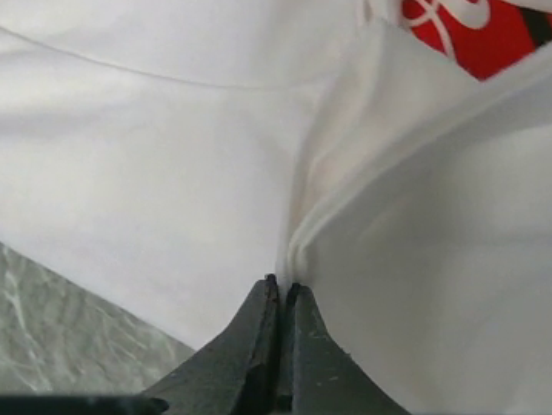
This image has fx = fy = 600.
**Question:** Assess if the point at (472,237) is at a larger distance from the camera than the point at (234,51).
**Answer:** No

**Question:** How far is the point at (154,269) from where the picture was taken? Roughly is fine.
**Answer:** 25 cm or so.

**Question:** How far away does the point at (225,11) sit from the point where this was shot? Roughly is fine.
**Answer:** It's about 24 cm away.

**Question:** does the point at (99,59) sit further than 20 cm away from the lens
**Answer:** Yes

